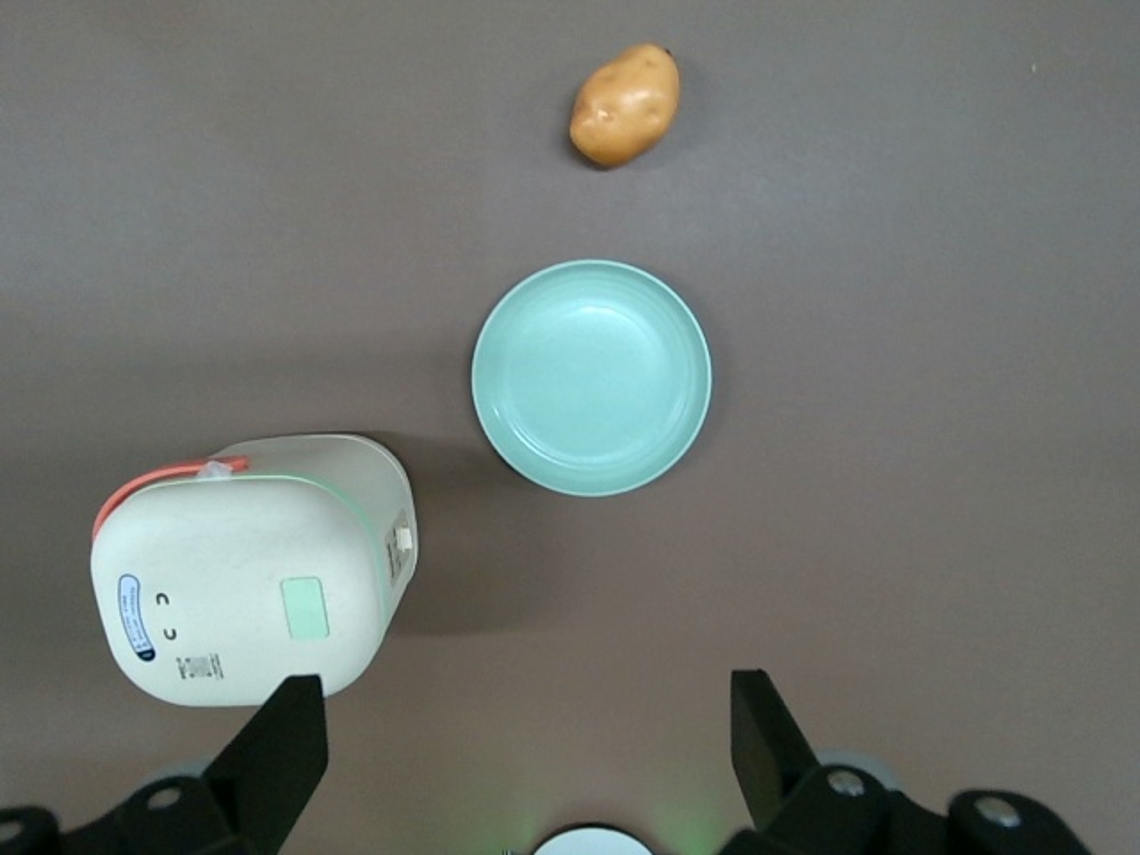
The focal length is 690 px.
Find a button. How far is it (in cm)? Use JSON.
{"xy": [303, 595], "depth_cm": 44.8}
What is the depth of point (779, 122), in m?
0.549
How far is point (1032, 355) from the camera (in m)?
0.592
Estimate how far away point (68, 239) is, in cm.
57.6
